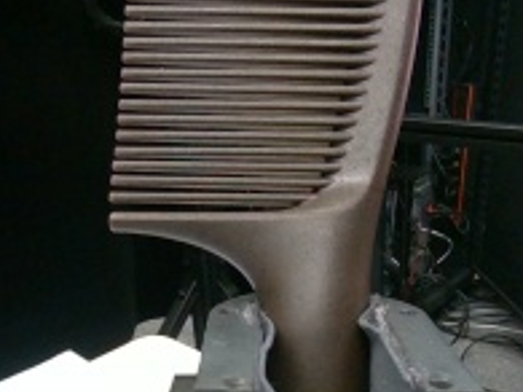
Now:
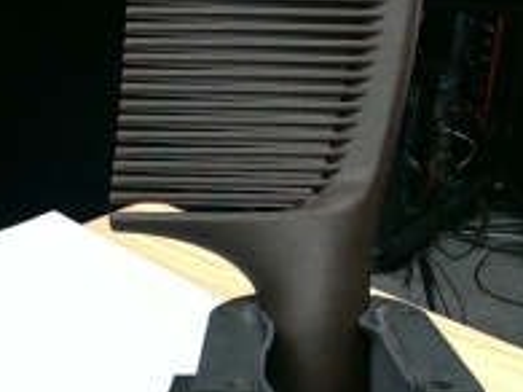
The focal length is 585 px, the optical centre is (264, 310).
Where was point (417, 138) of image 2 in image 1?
[396, 238]
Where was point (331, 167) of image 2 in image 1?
moved
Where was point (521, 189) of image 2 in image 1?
[497, 282]
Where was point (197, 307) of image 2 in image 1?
out of view
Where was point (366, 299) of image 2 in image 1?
on the gripper
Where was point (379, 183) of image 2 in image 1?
on the gripper
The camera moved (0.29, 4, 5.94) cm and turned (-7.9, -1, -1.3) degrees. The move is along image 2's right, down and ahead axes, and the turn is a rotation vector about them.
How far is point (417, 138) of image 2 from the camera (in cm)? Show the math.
Match in image 1: (396, 238)
Lens distortion: small
Without the rotation = (396, 238) rotated by (7.9, 1, 1.3) degrees = (413, 157)
Disparity in y = 157 − 138 = 19 px
Pixels from centre = 157 − 310 = -153 px
Depth = (focal length × move down − pixels from centre × move ahead) / disparity = (585 × 4 − (-153) × 5.94) / 19 = (2340 − (-908.82)) / 19 = 3248.82 / 19 = 171.0 cm
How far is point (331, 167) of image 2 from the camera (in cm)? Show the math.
Match in image 1: it moved, so can't triangulate
Depth by eye ≈ 9.7 cm
